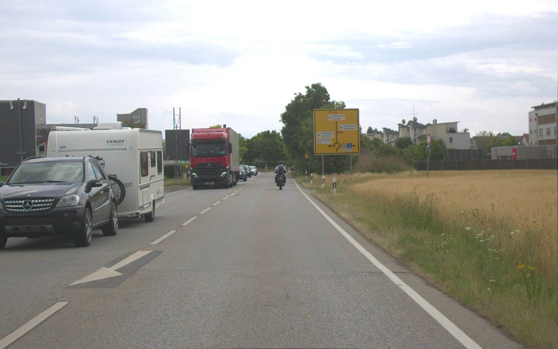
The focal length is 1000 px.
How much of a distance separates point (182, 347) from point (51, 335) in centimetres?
130

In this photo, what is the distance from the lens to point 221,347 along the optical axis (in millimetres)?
8160

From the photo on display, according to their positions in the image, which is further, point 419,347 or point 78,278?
point 78,278

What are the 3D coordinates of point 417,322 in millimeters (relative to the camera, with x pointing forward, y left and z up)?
(9548, -1343, -1438)

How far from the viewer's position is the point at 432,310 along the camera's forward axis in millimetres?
10366

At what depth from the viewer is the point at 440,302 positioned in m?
10.9

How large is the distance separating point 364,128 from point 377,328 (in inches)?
2673

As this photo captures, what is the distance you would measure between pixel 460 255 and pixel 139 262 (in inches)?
192

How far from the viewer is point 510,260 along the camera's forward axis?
515 inches

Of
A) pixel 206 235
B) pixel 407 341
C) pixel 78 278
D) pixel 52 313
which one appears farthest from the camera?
pixel 206 235

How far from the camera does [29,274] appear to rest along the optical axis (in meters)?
13.9

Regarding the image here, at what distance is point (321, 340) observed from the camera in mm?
8595

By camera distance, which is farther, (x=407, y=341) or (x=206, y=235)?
(x=206, y=235)

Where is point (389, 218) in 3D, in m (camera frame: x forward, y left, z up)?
(24.30, -2.73, -1.15)

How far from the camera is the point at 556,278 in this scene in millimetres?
11376

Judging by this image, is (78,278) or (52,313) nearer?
(52,313)

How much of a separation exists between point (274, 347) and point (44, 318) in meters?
2.72

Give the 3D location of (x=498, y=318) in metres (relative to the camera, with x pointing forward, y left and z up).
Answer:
(9.68, -2.15, -1.43)

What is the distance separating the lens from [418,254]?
624 inches

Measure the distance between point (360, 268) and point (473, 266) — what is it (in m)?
1.64

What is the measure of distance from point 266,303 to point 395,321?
5.31 ft

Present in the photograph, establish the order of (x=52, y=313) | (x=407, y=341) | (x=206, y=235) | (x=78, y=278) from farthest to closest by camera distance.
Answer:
(x=206, y=235), (x=78, y=278), (x=52, y=313), (x=407, y=341)

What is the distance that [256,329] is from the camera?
8999 millimetres
